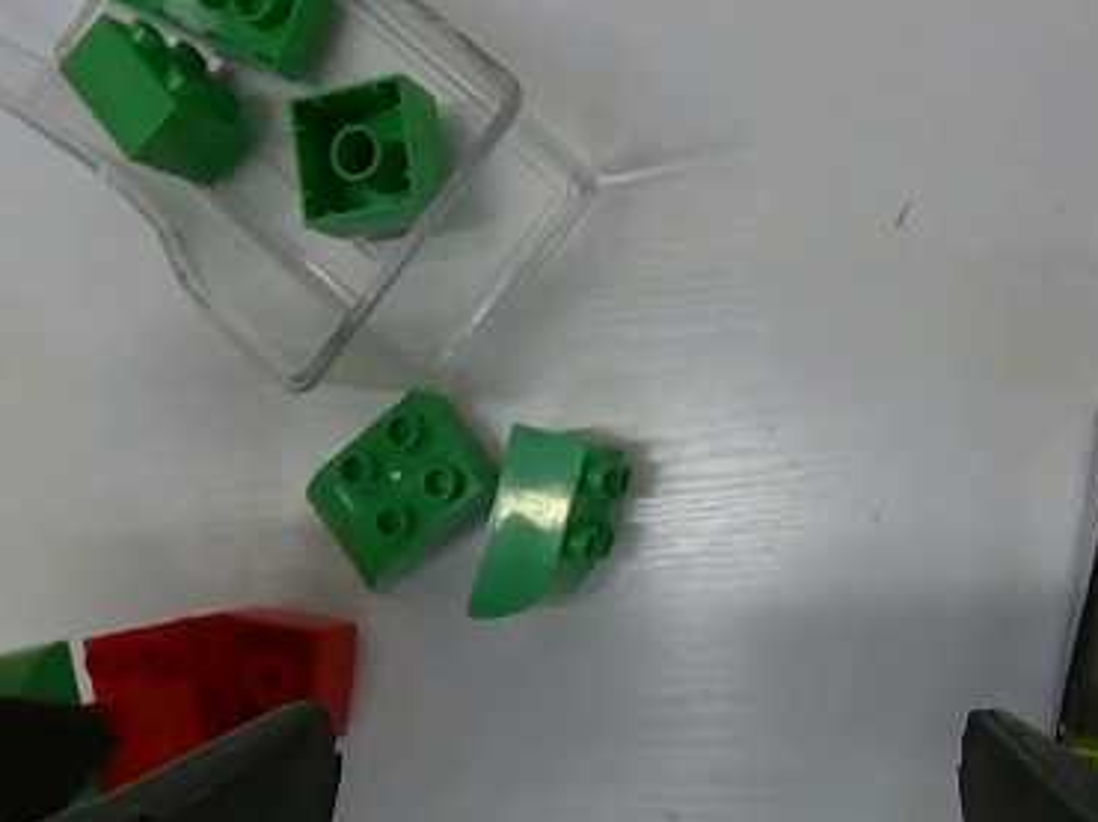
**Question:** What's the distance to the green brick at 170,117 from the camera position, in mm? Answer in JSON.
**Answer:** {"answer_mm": 282}

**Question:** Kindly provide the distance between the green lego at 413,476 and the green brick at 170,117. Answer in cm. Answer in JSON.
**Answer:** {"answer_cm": 10.5}

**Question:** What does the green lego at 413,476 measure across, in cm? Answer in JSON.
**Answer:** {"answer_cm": 4.4}

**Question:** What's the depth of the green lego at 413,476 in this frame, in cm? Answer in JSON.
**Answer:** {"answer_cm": 29.1}

